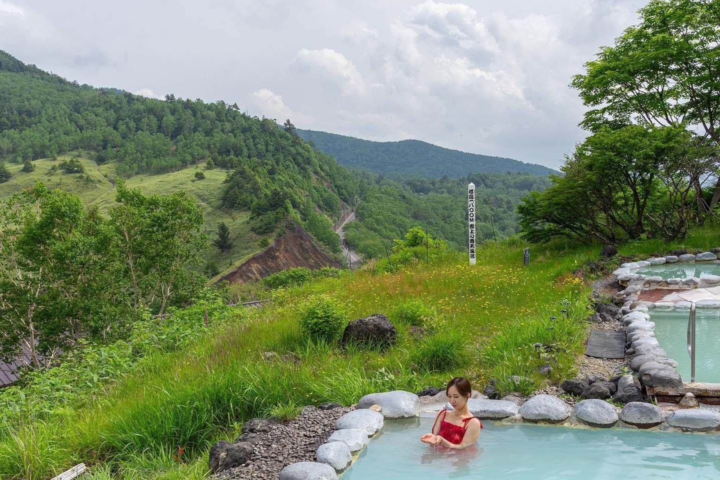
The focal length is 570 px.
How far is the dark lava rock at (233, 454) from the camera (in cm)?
412.5
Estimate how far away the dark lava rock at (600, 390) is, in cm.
521.9
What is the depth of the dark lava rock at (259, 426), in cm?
473.4
